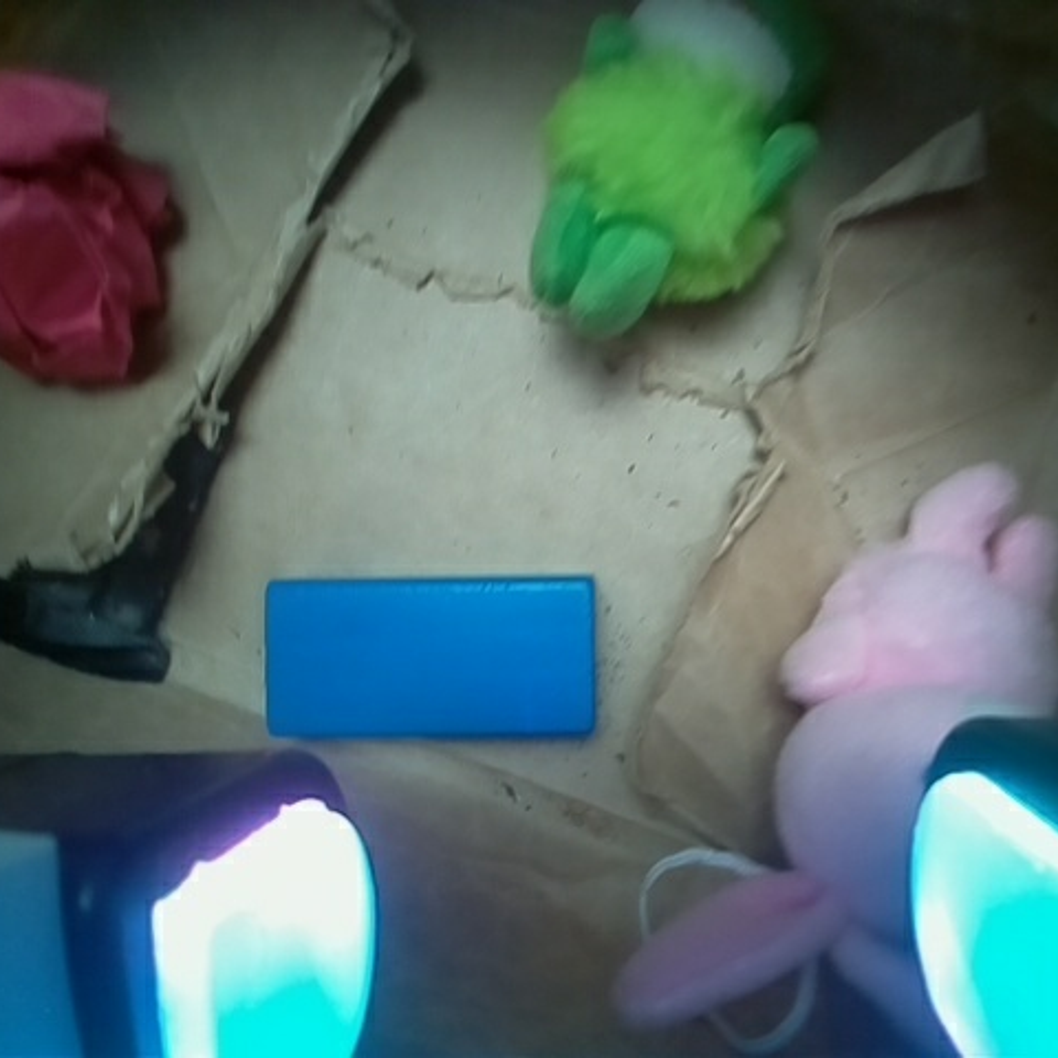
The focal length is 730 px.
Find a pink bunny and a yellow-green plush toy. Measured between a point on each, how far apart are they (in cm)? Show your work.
Pink bunny: at (931, 638), depth ~ 11.8 cm
Yellow-green plush toy: at (675, 144), depth ~ 12.0 cm
Gap in the image plane ~ 9.3 cm
Depth gap = 12.0 - 11.8 = 0.2 cm
Total distance = sqrt(gap in the image plane**2 + depth gap**2) = sqrt(9.3**2 + 0.2**2) = 9.3 cm
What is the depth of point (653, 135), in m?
0.12
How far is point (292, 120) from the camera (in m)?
0.16
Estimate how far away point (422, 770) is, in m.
0.14
